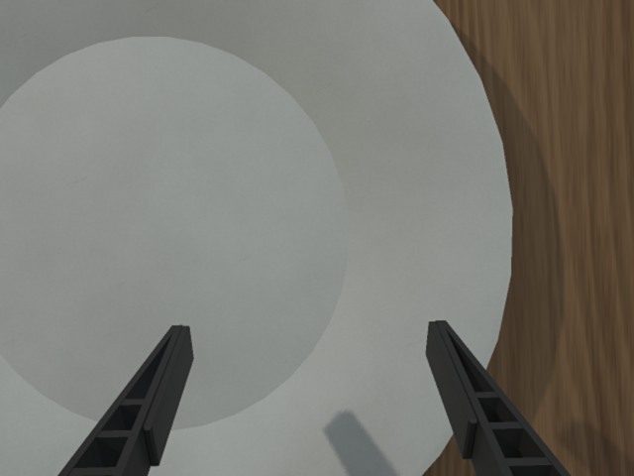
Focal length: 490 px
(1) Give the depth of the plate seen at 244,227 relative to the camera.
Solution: 172 mm
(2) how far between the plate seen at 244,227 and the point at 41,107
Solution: 82 mm
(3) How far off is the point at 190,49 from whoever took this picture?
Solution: 169 mm
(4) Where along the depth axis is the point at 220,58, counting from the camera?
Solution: 169 mm
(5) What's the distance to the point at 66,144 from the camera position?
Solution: 172 mm
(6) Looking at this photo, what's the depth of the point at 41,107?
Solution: 171 mm
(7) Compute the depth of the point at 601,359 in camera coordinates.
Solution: 175 mm
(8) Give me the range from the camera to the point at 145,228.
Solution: 172 mm
